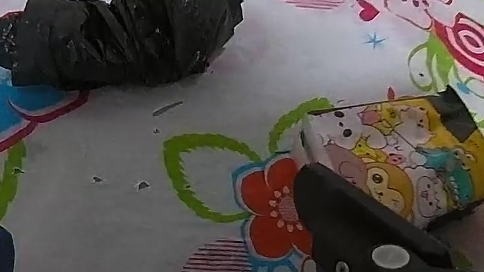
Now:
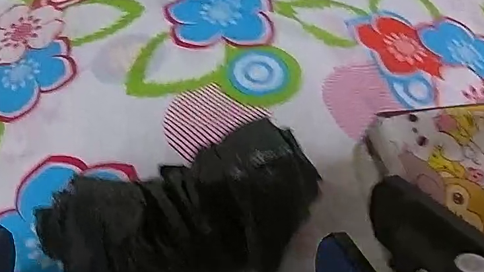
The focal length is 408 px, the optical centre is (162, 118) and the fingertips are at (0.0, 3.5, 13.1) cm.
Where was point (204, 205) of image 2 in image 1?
[140, 13]
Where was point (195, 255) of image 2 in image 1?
[130, 57]
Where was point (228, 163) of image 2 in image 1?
out of view
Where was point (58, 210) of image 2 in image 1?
[11, 22]
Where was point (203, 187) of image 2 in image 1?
out of view
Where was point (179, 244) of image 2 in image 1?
[117, 45]
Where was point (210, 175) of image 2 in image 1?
out of view
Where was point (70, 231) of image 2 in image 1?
[20, 38]
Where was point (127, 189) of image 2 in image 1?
[73, 2]
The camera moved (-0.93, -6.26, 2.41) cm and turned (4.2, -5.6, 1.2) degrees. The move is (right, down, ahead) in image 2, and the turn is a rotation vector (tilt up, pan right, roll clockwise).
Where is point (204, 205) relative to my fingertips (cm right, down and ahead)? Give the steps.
Match in image 1: (140, 13)
Lens distortion: small
With the camera's turn undone = (140, 13) rotated by (-4.2, 5.6, -1.2) degrees = (178, 44)
Parallax in y = 44 - 205 = -161 px
Pixels from centre = 44 - 118 = -74 px
Depth = (focal length * move down - pixels from centre * move ahead) / parallax = (408 * (-6.26) - (-74) * 2.41) / (-161) = (-2554.08 - (-178.34)) / (-161) = -2375.74 / (-161) = 14.8 cm
Right of the camera = (x - centre x) * depth / focal length = (204 - 162) * 14.8 / 408 = 1.5 cm
Down from the camera = (y - centre y) * depth / focal length = (205 - 118) * 14.8 / 408 = 3.2 cm
From the fingertips = (right, down, depth) - fingertips = (1.5, 3.2, 14.8) - (0.0, 3.5, 13.1) = (1.5, -0.3, 1.7) cm
If I closed now, would that point be between the fingertips? no
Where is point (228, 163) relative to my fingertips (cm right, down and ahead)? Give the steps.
Match in image 1: out of view, so can't triangulate
Depth ≈ 13.8 cm
Right of the camera = (x - centre x) * depth / focal length = (228 - 162) * 13.8 / 408 = 2.2 cm
Down from the camera = (y - centre y) * depth / focal length = (163 - 118) * 13.8 / 408 = 1.5 cm
From the fingertips = (right, down, depth) - fingertips = (2.2, 1.5, 13.8) - (0.0, 3.5, 13.1) = (2.2, -2.0, 0.7) cm
If I closed now, would that point be between the fingertips? maybe
